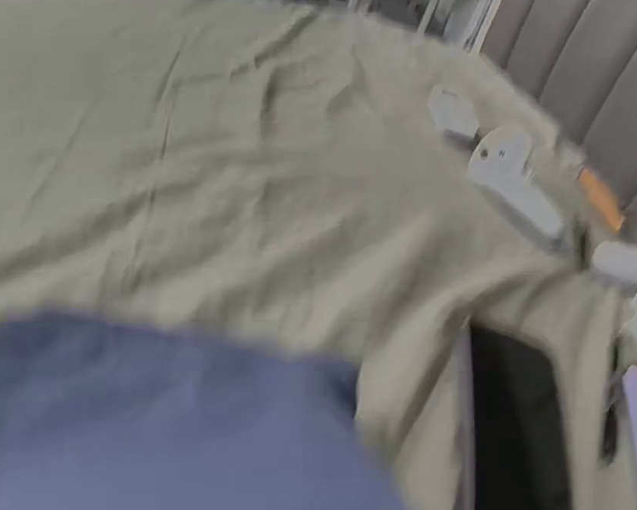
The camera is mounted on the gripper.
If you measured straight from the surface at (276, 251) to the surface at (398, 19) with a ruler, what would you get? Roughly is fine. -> 457 cm
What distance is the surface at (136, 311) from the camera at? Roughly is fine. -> 21 cm
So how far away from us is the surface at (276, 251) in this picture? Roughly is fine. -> 27 cm
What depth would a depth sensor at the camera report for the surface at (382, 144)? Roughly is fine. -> 43 cm
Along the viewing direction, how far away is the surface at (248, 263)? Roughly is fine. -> 26 cm
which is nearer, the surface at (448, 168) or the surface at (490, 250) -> the surface at (490, 250)
